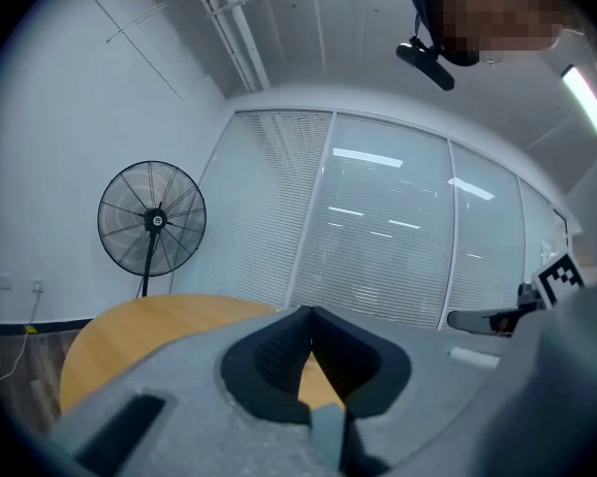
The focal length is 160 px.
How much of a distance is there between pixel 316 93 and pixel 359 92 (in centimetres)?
45.7

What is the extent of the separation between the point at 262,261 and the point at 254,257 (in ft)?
0.232

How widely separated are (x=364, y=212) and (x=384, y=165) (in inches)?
17.03

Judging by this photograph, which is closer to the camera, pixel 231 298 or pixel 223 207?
pixel 231 298

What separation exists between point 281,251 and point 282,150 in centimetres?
84.1

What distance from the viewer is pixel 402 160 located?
3.281 ft

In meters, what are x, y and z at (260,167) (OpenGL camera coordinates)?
(-0.318, 0.584, -1.206)

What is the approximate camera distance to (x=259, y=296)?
105.4cm

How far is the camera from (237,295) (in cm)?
108.4

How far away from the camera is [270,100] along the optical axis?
1325 mm

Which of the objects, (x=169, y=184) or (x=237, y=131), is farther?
(x=237, y=131)

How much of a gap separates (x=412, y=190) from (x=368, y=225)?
463mm

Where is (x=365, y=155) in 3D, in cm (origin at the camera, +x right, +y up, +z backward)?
(51.9, 65.5, -106.3)

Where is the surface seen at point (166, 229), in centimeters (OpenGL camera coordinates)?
(-95.9, 5.2, -95.7)

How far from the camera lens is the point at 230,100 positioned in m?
1.442

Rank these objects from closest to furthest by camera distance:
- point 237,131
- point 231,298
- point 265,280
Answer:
point 231,298 → point 265,280 → point 237,131

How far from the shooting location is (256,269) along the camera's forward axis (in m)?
1.086

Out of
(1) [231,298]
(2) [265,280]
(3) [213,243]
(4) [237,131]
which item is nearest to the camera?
(1) [231,298]

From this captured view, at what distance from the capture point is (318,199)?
3.546 feet

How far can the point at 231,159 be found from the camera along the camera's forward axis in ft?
4.200

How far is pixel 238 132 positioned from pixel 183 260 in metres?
1.287

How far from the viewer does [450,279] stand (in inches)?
31.92

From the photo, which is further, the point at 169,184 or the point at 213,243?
the point at 213,243
